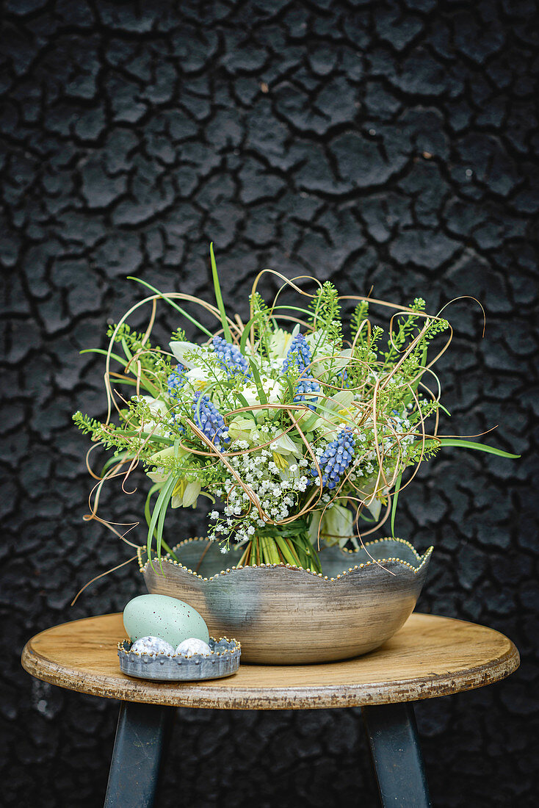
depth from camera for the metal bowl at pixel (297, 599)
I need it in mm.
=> 670 mm
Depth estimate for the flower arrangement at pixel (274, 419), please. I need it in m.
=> 0.700 m
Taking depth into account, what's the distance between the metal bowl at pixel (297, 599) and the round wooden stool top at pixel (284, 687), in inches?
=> 2.7 in
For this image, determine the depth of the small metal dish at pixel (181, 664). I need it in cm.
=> 62.5 cm
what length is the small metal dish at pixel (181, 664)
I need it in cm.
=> 7.8 cm
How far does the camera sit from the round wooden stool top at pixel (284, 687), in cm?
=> 61.9 cm
